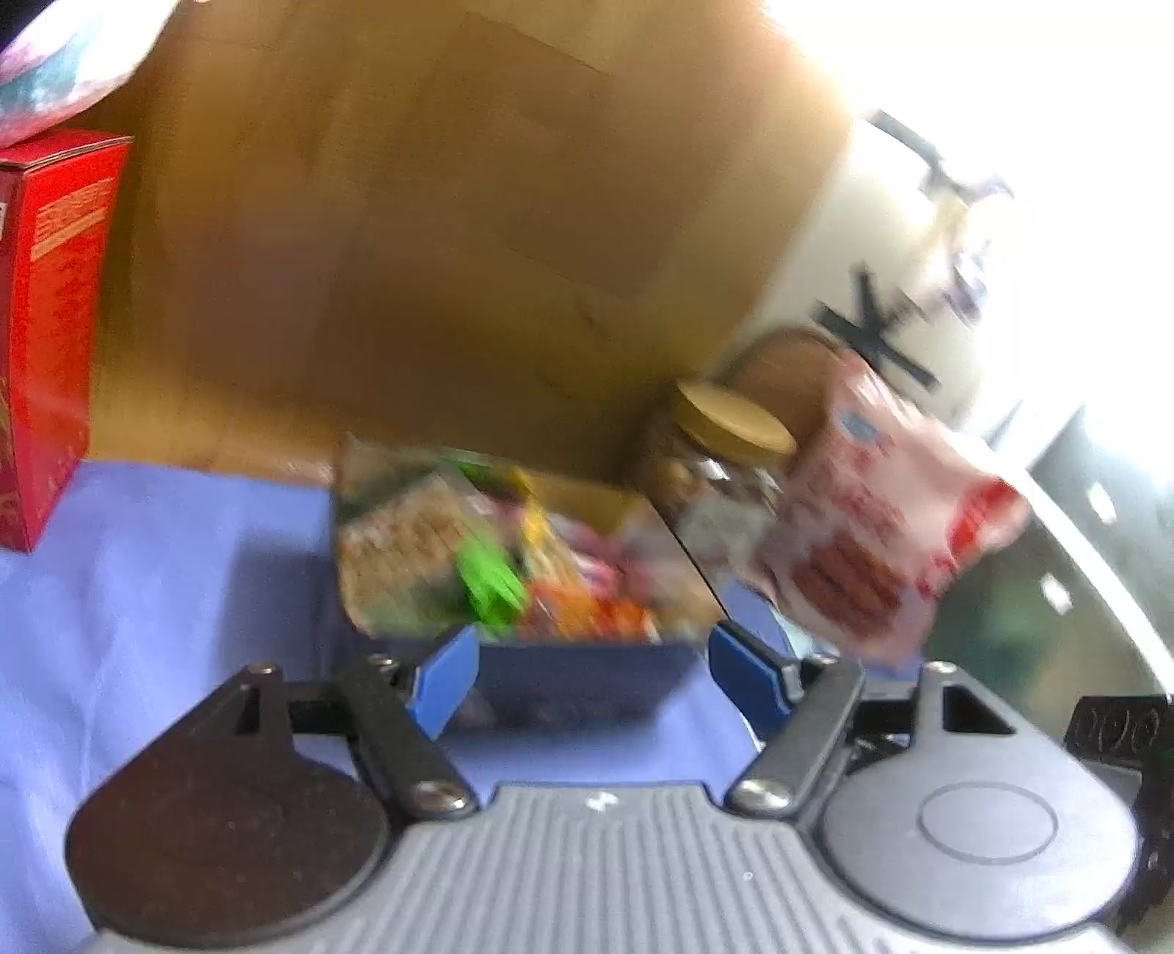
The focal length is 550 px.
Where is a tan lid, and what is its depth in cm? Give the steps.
Location: (719, 419)
Edge pixels: (675, 399), (789, 456)
Size in the image = √((789 - 675)² + (456 - 399)²) = 127 px
Real size ≈ 9.0 cm
Distance from the camera = focal length × real size / size in the image = 550 × 9.0 / 127 = 39.0 cm
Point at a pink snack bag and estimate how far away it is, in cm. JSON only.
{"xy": [886, 511], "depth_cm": 42.7}
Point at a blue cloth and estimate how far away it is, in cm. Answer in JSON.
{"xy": [161, 581], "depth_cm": 21.2}
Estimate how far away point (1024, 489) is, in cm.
40.7
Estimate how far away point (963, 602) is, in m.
0.577
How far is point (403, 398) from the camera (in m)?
0.353
